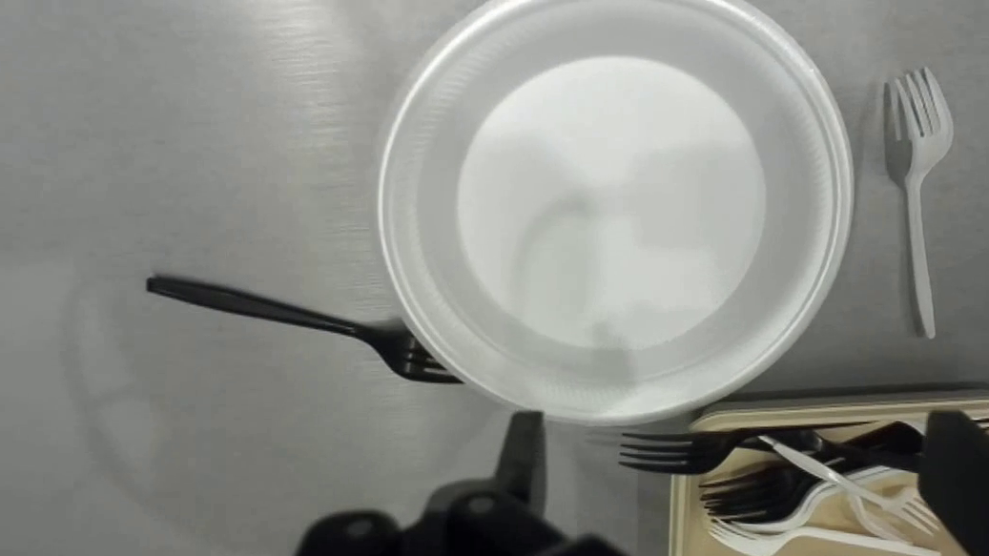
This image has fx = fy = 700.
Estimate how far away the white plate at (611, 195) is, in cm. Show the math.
Physical size ~ 22.4 cm
Edge pixels: (378, 212), (851, 212)
Size in pixels = 851 - 378 = 473 px
Depth = focal length * physical size / size in pixels = 700 * 22.4 / 473 = 33.2 cm
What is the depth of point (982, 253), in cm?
37.6
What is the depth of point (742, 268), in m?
0.367
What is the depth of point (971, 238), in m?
0.371
